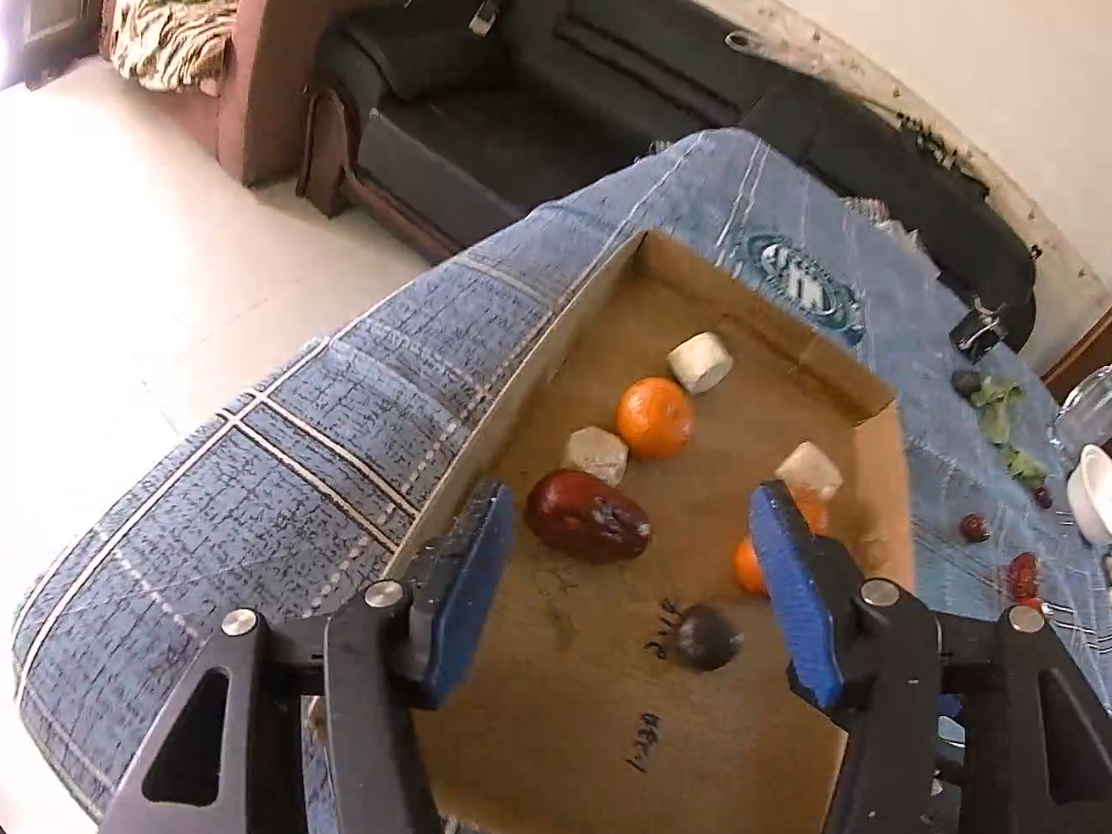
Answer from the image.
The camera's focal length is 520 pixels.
The distance between the lens and the brown cardboard box is 129 mm.
A gripper closing on the wrinkled date at column 575, row 515 needs an opening of about 29 mm.
From the camera's viewpoint, the farther of the wrinkled date at column 575, row 515 and the dark red fruit at column 972, row 526 is the dark red fruit.
